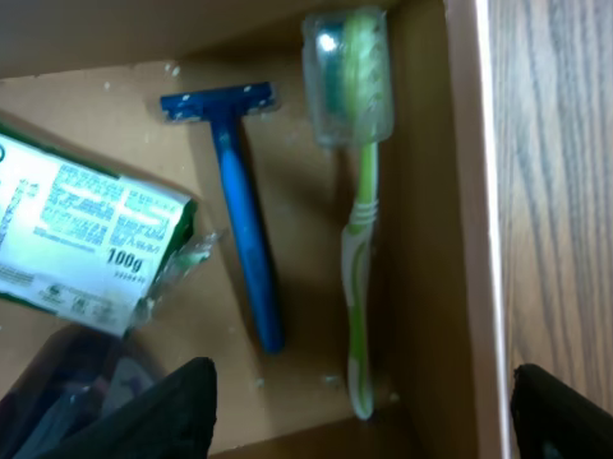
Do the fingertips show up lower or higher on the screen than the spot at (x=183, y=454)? higher
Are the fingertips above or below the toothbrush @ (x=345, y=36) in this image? below
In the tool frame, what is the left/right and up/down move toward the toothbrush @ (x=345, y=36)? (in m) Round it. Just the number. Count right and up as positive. [-0.01, 0.07]
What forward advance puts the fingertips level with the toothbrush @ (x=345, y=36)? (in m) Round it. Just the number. 0.05
